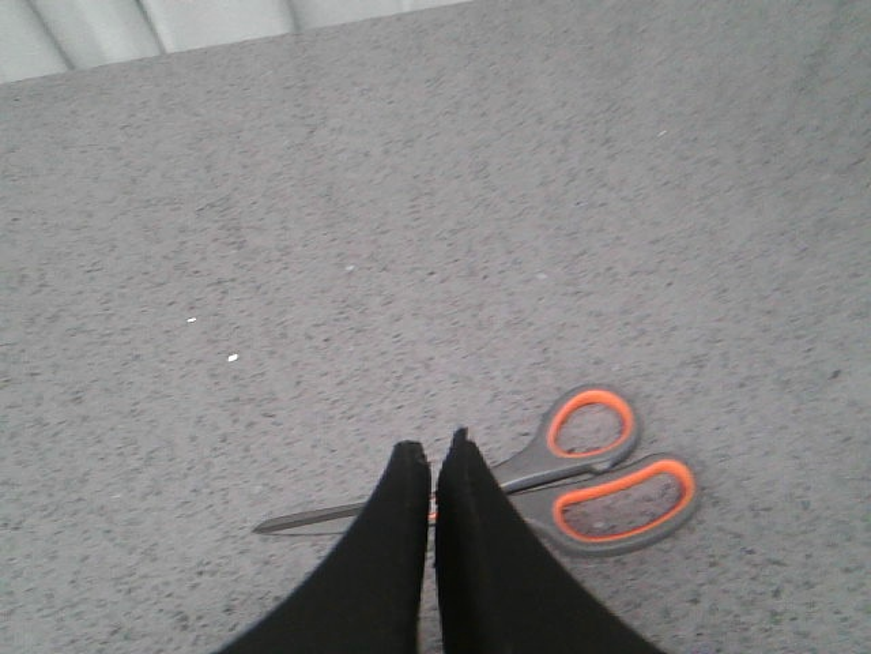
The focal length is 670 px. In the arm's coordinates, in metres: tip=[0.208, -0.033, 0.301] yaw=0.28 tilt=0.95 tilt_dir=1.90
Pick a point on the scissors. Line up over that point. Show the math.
Scissors: pixel (539, 483)
Where the gripper would land: (452, 645)
Gap right in the image ~ 0.040 m
Gap up in the image ~ 0.066 m
Image right, in the arm's axes = (cos(yaw), sin(yaw)) = (cos(0.28), sin(0.28)) = (0.961, 0.276)
Image up, in the arm's axes = (-sin(yaw), cos(yaw)) = (-0.276, 0.961)
Move = gap right * image right + gap up * image up = 0.040 * (0.961, 0.276) + 0.066 * (-0.276, 0.961) = (0.020, 0.074) m
Goal = tip + move = (0.208, -0.033) + (0.020, 0.074) = (0.228, 0.041) m
Length of the move = sqrt(0.020**2 + 0.074**2) = 0.077 m
Lined up before the move (within 0.02 m)? 0.077 >= 0.02, so no
